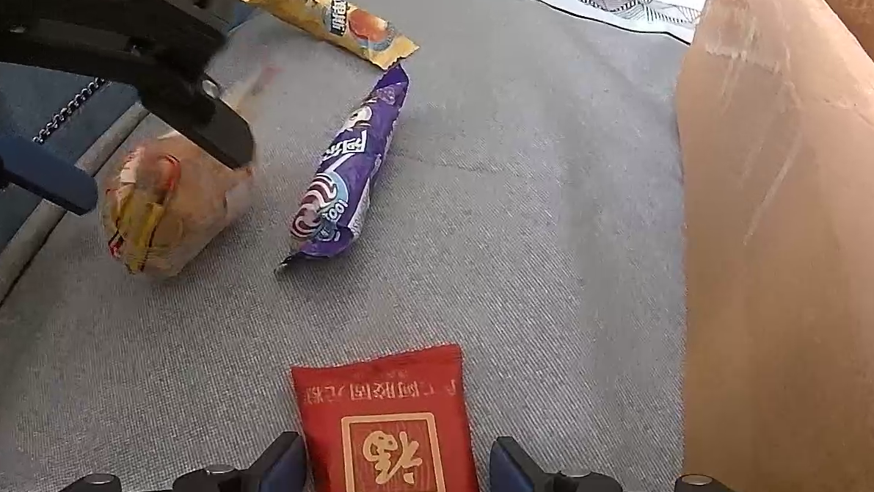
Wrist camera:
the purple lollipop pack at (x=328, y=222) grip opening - 0.9 inches.
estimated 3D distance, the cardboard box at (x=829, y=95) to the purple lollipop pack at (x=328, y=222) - 6.6 inches.
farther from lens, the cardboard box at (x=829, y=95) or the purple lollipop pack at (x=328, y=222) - The purple lollipop pack.
